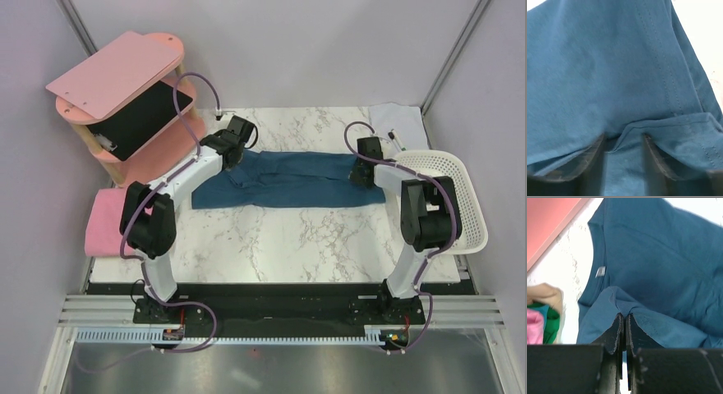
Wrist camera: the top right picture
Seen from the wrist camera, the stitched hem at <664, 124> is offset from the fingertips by 1.2 inches to the right.
